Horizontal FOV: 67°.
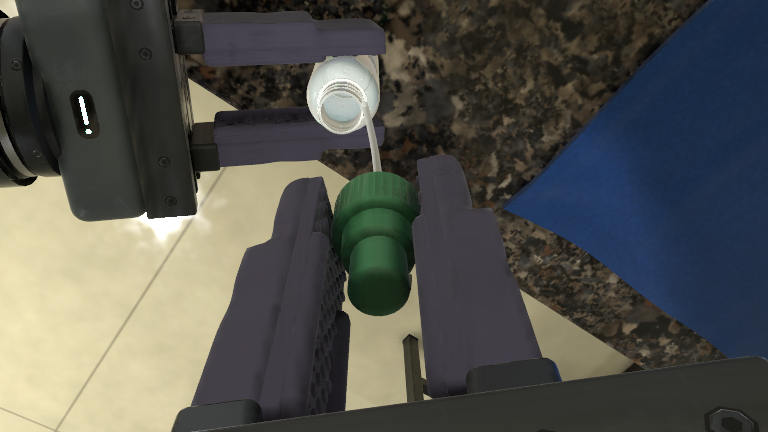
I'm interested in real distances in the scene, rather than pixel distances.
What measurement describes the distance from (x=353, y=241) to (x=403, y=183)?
0.078ft

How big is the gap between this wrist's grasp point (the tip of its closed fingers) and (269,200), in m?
1.229

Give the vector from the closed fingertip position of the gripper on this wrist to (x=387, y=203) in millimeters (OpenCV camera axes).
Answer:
(2, -2, -18)

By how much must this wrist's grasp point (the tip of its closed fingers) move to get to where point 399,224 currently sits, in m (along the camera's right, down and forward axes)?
(0.005, 0.003, -0.021)

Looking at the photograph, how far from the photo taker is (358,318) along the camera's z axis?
1.520 m

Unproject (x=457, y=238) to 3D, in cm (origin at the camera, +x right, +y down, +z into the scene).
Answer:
(1.4, 0.4, 11.0)

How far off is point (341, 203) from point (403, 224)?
0.057ft

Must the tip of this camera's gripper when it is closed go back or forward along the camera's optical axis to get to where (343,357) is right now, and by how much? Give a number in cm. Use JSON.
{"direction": "back", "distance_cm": 3.0}

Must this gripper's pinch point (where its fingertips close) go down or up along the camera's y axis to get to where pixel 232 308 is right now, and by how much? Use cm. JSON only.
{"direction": "down", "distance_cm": 1.7}

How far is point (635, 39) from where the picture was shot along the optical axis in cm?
30.0

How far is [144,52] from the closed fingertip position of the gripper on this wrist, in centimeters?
12.2

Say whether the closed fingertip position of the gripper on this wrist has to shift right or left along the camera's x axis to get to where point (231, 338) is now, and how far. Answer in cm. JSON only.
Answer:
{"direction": "left", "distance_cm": 2.4}

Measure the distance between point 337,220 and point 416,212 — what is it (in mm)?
19

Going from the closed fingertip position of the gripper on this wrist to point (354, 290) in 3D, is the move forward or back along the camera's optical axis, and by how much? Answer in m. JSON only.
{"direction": "back", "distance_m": 0.033}

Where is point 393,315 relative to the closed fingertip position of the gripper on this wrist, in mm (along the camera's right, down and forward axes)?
(26, 260, 1363)

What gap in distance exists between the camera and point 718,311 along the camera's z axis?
37.9 cm

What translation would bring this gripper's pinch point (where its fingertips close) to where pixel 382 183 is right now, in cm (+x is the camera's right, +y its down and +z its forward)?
(0.1, -0.7, -1.2)

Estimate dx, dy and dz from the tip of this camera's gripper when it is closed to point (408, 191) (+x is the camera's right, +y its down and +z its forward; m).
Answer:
(0.007, -0.005, -0.010)

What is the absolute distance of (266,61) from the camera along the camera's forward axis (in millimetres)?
237

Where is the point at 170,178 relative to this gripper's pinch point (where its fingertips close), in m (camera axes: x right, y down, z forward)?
(-0.087, -0.015, 0.086)
